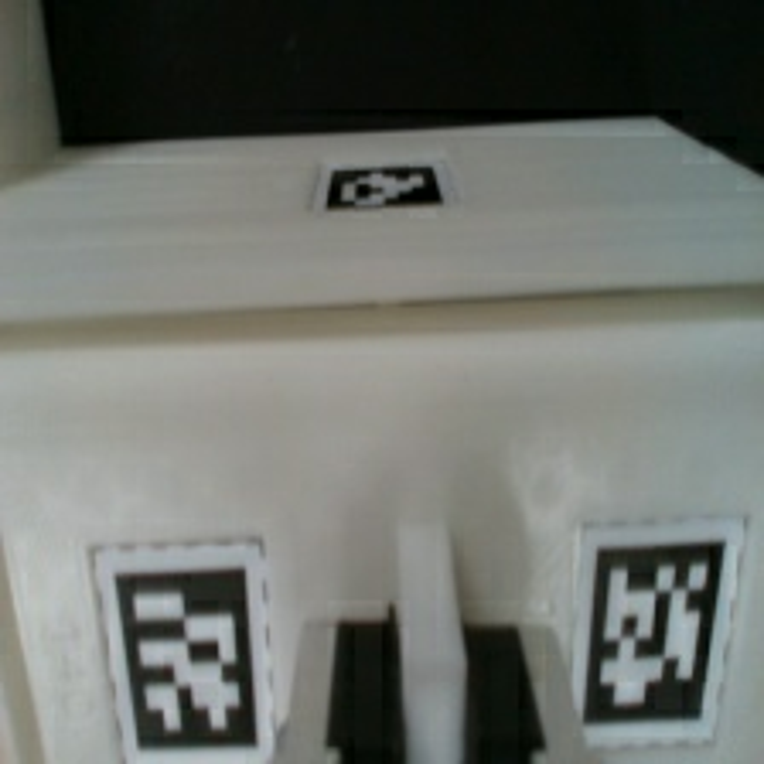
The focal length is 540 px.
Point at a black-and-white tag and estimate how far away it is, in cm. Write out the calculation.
Pixel: (185, 625)
Endpoints: (111, 659), (268, 651)
Size in pixels = sqrt((268 - 111)^2 + (659 - 651)^2) = 157 px
Physical size: about 2.1 cm
Distance from the camera = focal length * physical size / size in pixels = 540 * 2.1 / 157 = 7.2 cm
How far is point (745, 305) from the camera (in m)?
0.072
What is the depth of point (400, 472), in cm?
6.6
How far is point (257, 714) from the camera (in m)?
0.074
